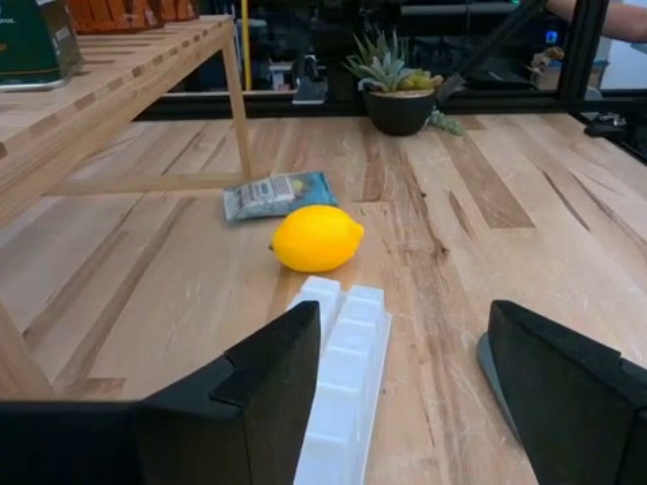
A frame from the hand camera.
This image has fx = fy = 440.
Prompt: Estimate the camera's range to the spot at column 161, row 341.
A) 0.193 metres B) 0.324 metres
Response: B

Prompt: Estimate the camera's range to the spot at column 11, row 379.
A) 0.140 metres B) 0.249 metres C) 0.443 metres
Response: A

Prompt: Estimate the camera's range to the spot at column 97, row 353.
A) 0.317 metres B) 0.508 metres
Response: A

